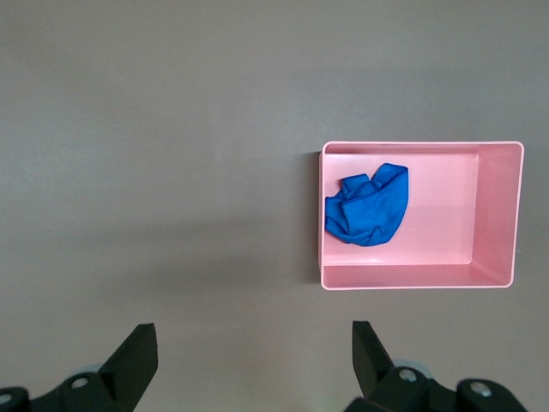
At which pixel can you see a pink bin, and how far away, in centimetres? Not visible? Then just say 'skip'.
x=498, y=214, 57.2 centimeters
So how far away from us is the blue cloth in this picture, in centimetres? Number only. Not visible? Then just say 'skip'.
59.0
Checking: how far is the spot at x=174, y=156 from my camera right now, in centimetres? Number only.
61.5
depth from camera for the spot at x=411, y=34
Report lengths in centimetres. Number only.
59.0
